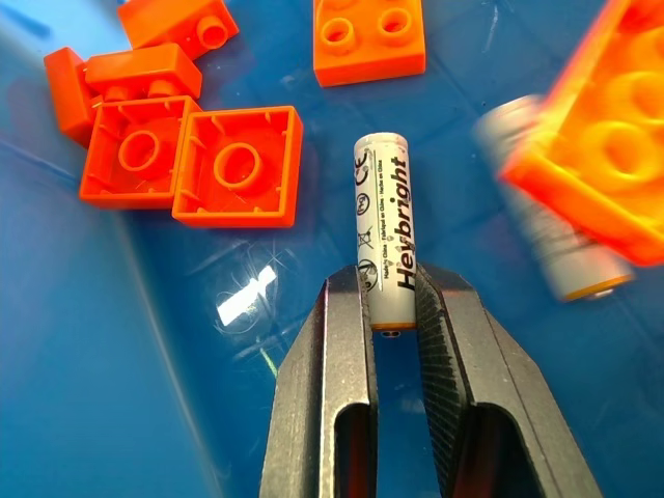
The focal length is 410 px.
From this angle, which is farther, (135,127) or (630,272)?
(135,127)

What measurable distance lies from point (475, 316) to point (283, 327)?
0.058 meters

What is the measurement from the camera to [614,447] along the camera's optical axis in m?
0.092

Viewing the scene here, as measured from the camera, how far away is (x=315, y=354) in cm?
6.9

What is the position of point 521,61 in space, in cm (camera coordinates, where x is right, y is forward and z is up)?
(5.8, 12.1, 5.6)

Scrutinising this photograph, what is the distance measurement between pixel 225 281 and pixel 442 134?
0.255ft

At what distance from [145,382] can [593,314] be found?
115mm

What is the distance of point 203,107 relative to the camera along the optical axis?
13.9cm

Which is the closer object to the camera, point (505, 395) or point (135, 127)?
point (505, 395)

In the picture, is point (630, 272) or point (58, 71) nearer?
point (630, 272)

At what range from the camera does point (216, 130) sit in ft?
0.391

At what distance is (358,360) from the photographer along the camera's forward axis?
6.6 cm

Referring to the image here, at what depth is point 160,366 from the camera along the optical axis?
11.4 centimetres

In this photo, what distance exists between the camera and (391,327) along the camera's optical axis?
9.4cm

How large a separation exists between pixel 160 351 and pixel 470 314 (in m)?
0.087

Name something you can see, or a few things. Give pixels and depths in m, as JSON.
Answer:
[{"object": "white battery", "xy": [384, 222], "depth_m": 0.103}]

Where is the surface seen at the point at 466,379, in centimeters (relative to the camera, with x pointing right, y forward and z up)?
(2.1, 6.3, -2.0)

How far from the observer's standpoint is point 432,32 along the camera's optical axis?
0.129m
